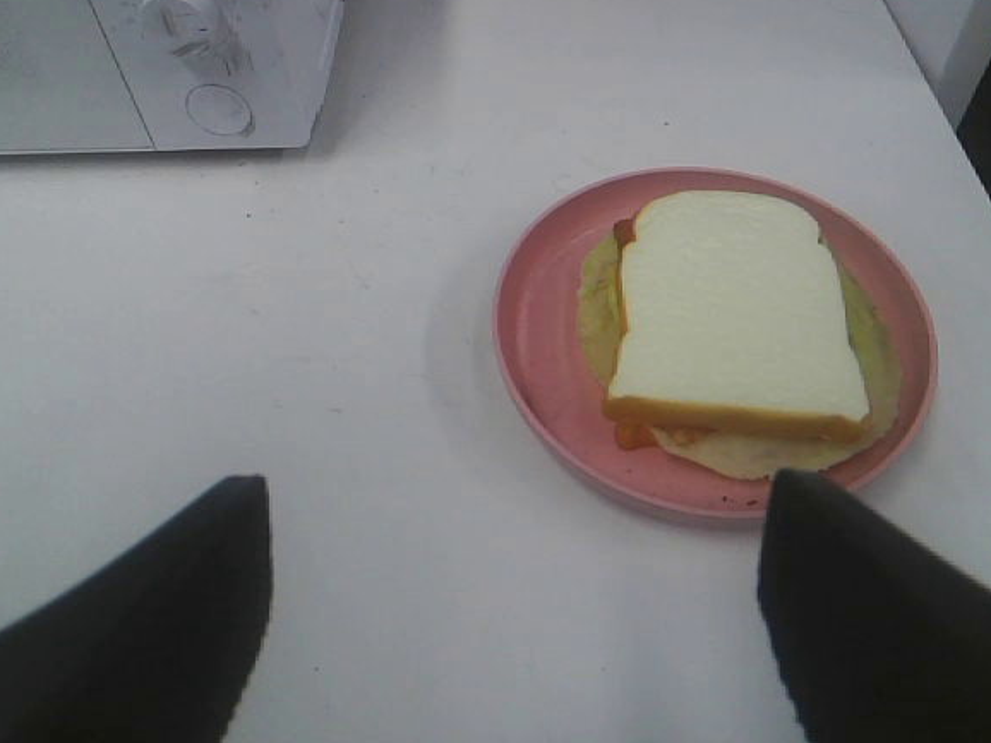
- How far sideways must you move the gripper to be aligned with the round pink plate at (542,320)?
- Right: 2.0 cm
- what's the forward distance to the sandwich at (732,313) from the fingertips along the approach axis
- 25.5 cm
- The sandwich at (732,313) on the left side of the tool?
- No
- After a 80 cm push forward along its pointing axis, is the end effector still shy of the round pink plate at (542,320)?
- No
